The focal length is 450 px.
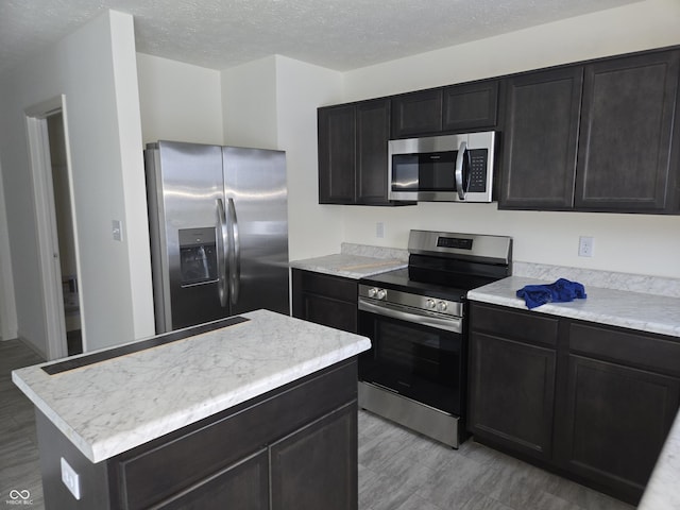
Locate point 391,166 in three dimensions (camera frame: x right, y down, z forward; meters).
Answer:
(0.37, -0.63, 3.19)

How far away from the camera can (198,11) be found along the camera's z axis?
99.0 inches

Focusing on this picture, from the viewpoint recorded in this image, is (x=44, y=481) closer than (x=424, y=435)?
Yes

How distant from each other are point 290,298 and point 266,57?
1.89m

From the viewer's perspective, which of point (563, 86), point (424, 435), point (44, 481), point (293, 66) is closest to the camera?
point (44, 481)

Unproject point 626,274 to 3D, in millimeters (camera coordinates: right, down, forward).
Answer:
(1620, 111, 2531)

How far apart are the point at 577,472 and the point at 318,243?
243 cm

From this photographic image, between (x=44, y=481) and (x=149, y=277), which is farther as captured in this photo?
(x=149, y=277)

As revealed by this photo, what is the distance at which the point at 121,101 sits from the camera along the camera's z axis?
2.55 m

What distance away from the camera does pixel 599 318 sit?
209 centimetres

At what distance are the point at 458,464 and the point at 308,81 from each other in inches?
118

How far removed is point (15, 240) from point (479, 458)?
14.8 ft

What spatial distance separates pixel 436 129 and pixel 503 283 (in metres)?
1.08

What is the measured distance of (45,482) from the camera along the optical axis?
144 centimetres

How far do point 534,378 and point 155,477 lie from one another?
194 centimetres

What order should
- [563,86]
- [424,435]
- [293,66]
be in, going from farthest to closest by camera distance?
[293,66], [424,435], [563,86]

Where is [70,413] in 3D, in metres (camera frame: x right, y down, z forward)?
(-0.68, 0.40, 1.13)

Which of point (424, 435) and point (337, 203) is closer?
point (424, 435)

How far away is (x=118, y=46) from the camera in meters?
2.53

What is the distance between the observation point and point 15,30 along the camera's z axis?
2781mm

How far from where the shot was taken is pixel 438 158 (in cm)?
291

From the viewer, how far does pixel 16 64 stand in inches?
140

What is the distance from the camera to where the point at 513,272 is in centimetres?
297
